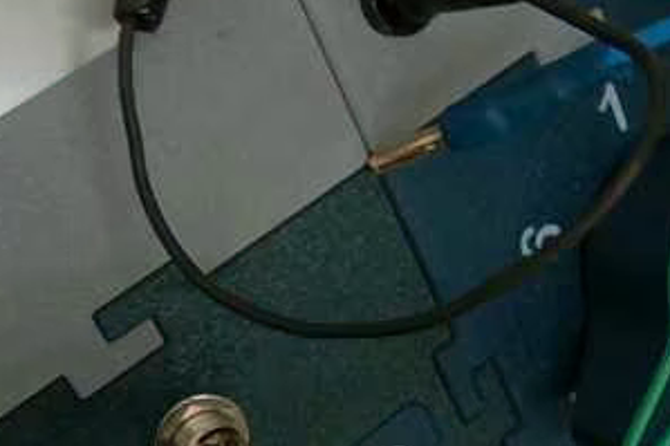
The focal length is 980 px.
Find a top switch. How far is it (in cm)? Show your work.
Position in the image: (202, 442)
Edge pixels: (155, 444), (249, 444)
Apparent size = 249 − 155 = 94 px
True size ≈ 1.6 cm
Distance = focal length × true size ÷ apparent size = 980 × 1.6 ÷ 94 = 16.7 cm
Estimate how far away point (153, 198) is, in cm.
14.9
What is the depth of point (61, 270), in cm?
14.9
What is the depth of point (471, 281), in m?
0.180
